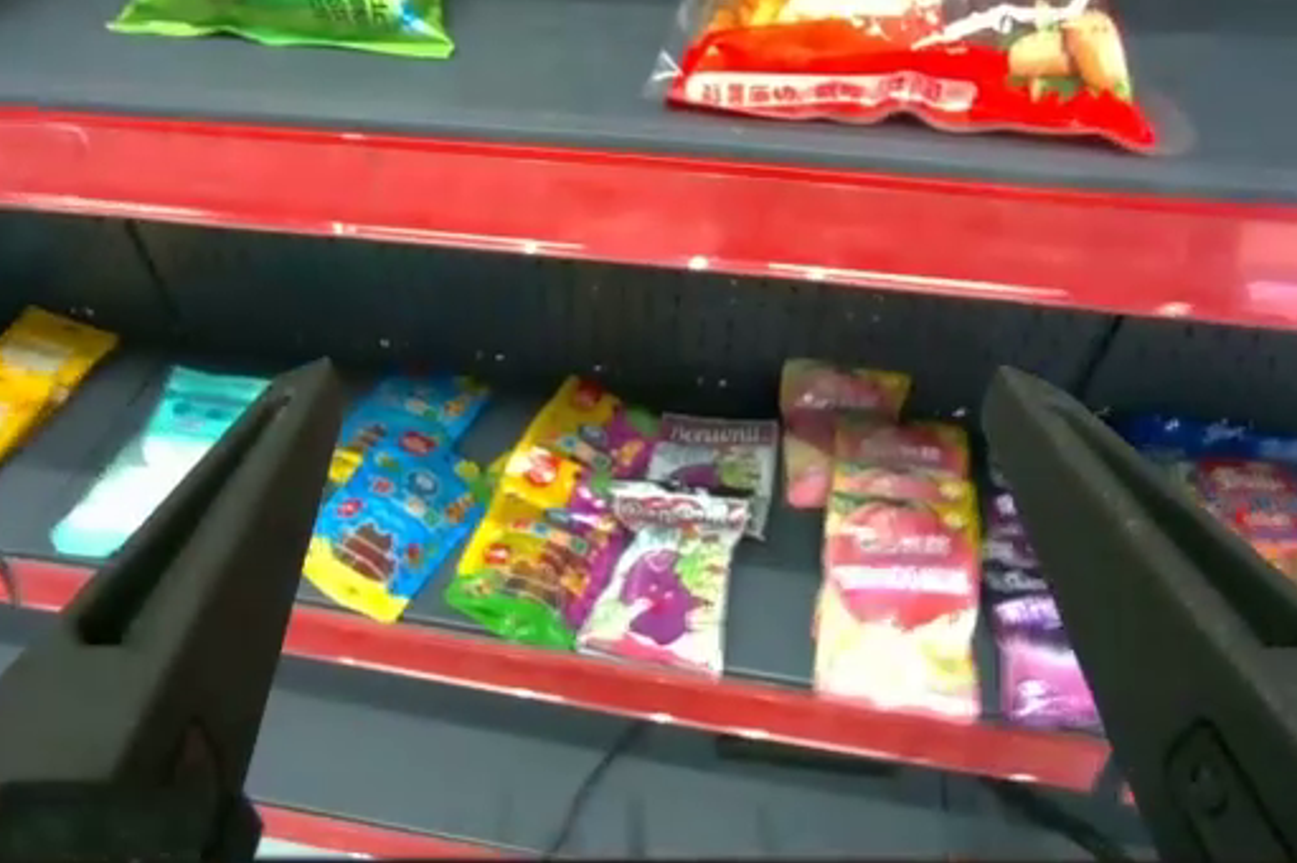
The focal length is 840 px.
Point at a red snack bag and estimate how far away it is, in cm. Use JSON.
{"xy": [909, 46], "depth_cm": 30.4}
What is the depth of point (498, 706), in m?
0.98
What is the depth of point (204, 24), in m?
0.39
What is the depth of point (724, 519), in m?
0.66
